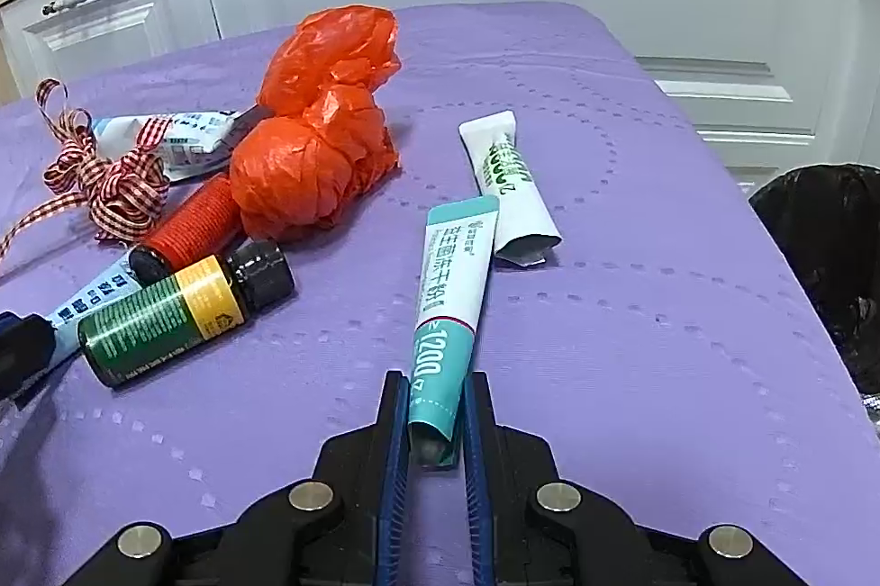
How far should the jaws open to grab the white tube near (458, 230)?
0.014 m.

Between the purple cloth and the white tube near (458, 230), what's closest to the camera?
The purple cloth.

How far is the knotted orange bag near (323, 149) away from the white tube near (458, 230)?
0.051 m.

What's the camera depth reading for the knotted orange bag?
0.174 m.

